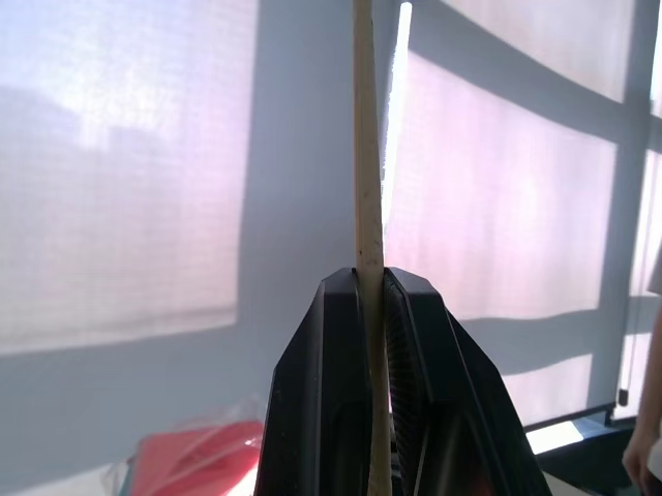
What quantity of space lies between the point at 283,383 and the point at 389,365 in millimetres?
27

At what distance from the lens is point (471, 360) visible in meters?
0.068

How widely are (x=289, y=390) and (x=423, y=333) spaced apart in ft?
0.078

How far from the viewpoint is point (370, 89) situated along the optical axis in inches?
4.12

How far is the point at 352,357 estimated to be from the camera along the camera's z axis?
0.065 m

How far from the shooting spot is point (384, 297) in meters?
0.091

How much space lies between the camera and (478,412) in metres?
0.060

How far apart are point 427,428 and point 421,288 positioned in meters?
0.027

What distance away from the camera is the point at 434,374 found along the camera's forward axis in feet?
0.206

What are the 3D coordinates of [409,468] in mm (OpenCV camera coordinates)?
(13, 36, 68)

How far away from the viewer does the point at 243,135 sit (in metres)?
0.606

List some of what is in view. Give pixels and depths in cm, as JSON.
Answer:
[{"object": "wooden chopstick", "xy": [369, 217], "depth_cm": 9.9}]

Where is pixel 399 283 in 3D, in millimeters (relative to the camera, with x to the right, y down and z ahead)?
(14, 7, 82)

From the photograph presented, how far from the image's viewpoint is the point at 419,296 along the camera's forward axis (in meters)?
0.077
